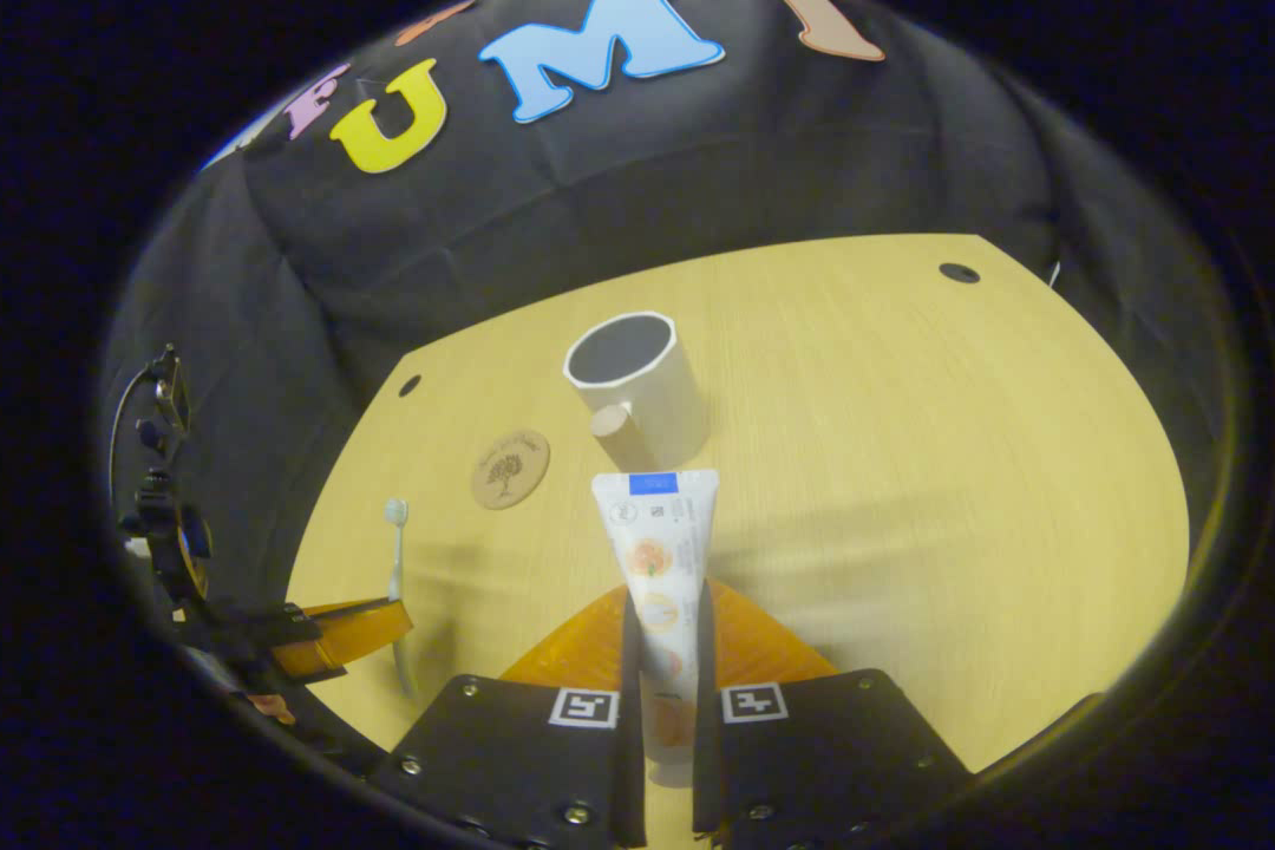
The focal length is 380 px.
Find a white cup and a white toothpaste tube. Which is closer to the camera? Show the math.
White cup: pixel (655, 399), depth ≈ 23.0 cm
White toothpaste tube: pixel (660, 503), depth ≈ 13.3 cm
Compare the depths: 13.3 < 23.0
Answer: white toothpaste tube
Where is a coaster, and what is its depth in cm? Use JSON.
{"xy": [514, 464], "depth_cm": 33.5}
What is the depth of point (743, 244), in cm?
51.7
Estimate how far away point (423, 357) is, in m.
0.616
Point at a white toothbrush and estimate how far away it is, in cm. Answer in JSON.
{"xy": [398, 503], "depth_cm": 19.4}
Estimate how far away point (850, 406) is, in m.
0.268
